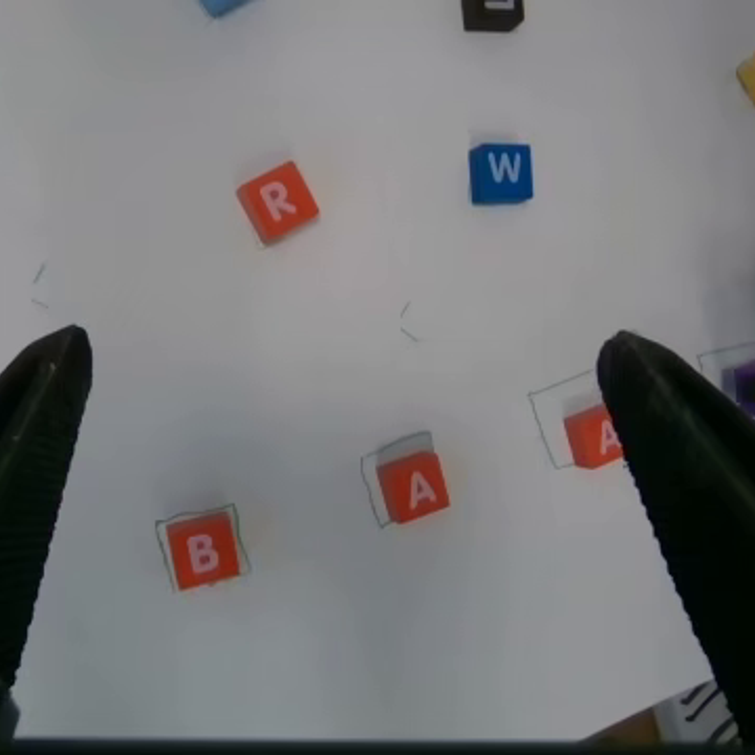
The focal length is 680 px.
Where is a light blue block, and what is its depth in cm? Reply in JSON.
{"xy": [498, 160], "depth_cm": 36.0}
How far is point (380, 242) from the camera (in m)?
0.36
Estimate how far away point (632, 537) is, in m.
0.40
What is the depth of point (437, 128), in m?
0.37
